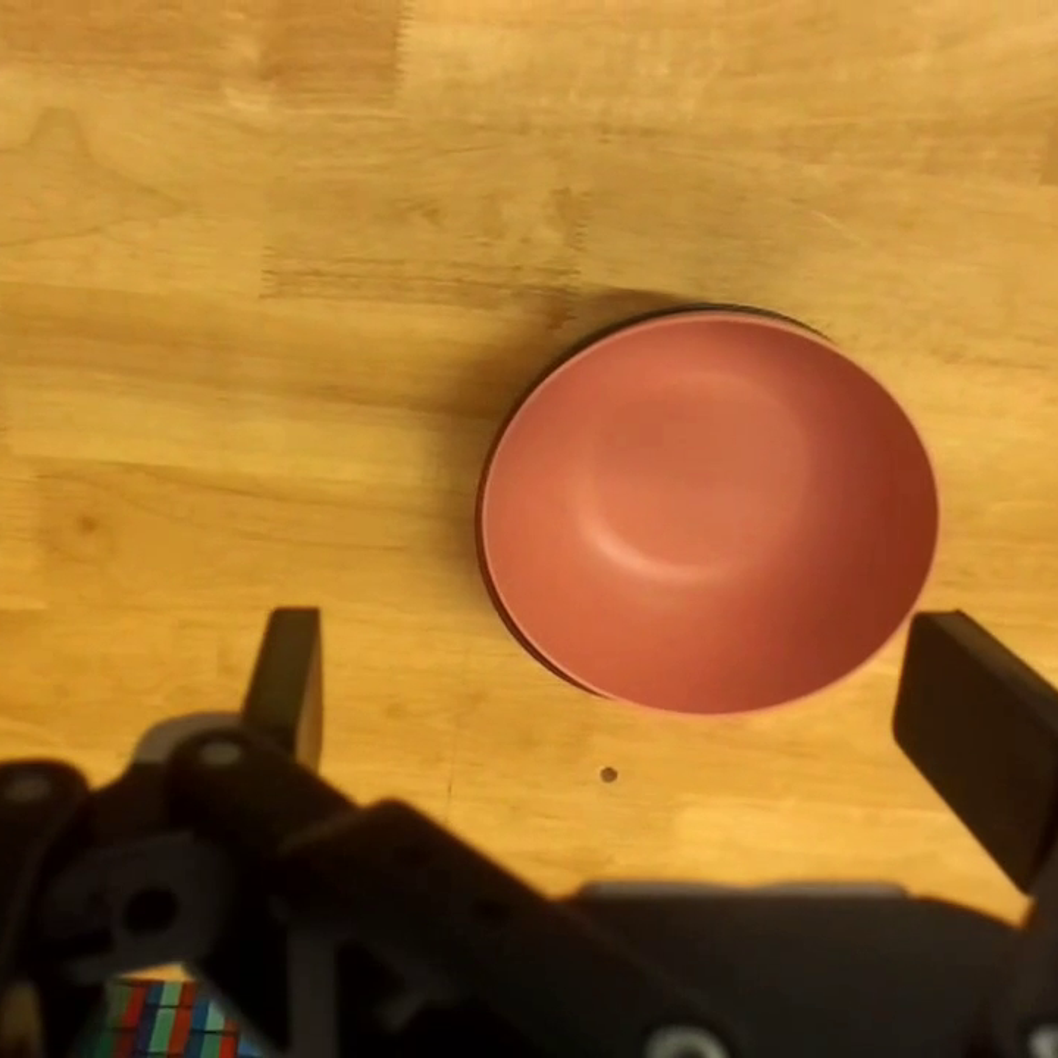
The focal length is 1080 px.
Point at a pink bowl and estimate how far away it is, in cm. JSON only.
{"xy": [707, 504], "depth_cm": 50.3}
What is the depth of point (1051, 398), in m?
0.488
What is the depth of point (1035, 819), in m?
0.128
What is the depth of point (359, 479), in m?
0.499
